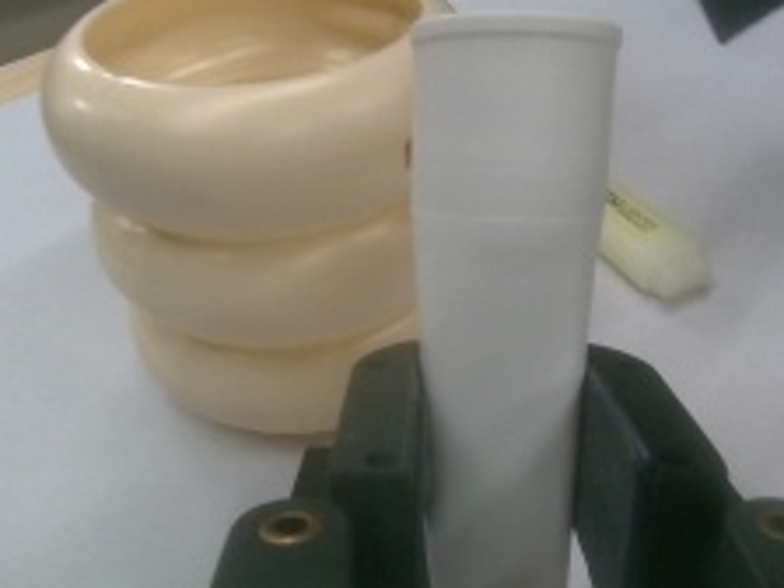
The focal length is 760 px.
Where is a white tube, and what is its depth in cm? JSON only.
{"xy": [505, 292], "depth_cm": 8.1}
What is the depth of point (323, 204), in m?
0.16
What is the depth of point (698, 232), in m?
0.28
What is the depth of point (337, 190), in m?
0.16
